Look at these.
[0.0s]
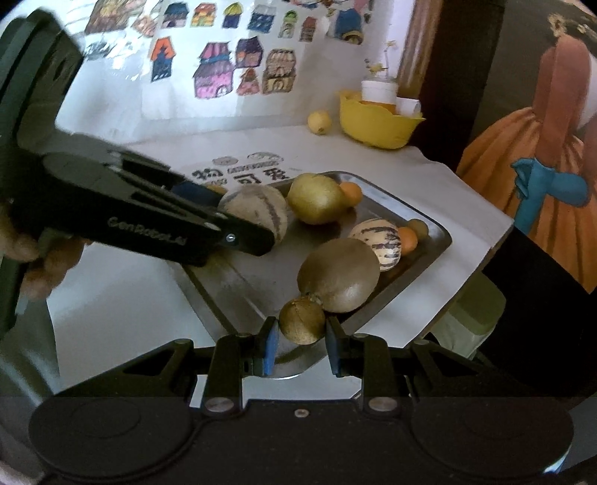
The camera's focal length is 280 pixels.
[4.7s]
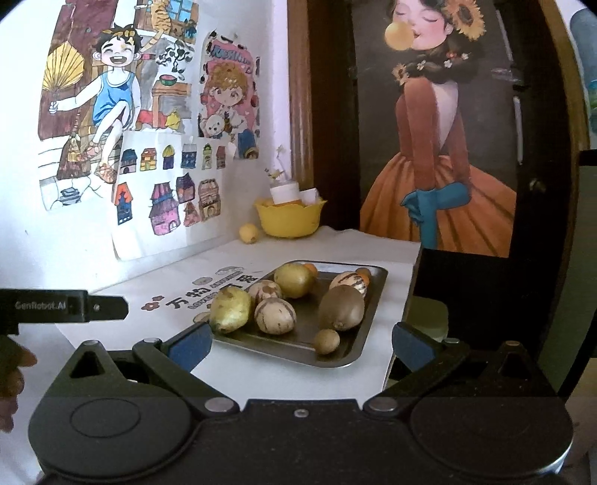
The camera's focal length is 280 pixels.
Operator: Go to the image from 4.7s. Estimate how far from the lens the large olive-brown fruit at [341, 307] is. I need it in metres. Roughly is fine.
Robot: I'd say 0.32 metres.
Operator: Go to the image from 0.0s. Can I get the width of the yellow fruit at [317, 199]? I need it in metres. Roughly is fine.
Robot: Around 0.06 metres across.
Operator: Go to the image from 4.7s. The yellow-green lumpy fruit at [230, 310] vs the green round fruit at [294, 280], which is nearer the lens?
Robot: Closer: the yellow-green lumpy fruit
